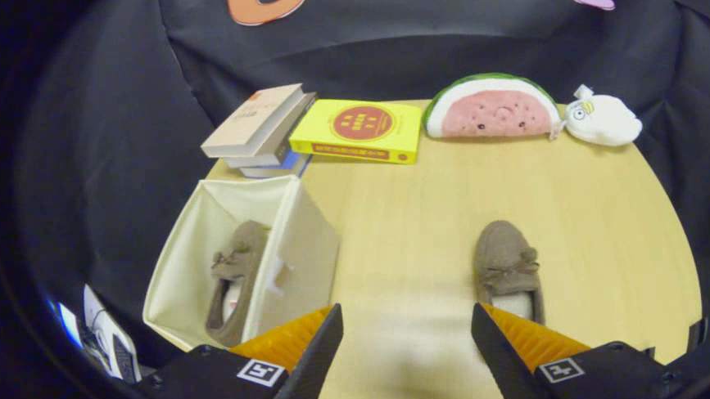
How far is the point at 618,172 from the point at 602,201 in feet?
0.453

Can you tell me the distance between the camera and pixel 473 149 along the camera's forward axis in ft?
1.662

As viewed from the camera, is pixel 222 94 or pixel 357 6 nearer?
pixel 357 6

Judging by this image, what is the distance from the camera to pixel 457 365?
0.247 meters

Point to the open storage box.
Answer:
(293,262)

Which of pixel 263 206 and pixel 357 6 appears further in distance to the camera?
pixel 357 6

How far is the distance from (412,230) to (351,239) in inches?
3.89

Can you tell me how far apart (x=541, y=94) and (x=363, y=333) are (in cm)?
60.0

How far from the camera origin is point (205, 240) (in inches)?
14.64

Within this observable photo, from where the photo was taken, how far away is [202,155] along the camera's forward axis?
3.117 feet

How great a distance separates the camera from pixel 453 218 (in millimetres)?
404

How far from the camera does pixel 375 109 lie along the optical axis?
584mm

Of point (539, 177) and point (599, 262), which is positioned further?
point (539, 177)

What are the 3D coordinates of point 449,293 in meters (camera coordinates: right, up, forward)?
(0.121, -0.149, 0.320)

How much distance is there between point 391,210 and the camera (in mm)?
446

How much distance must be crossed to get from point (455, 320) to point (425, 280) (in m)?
0.078

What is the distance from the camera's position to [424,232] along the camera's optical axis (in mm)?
399

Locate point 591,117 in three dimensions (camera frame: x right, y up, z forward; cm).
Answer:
(49.6, 21.0, 36.8)
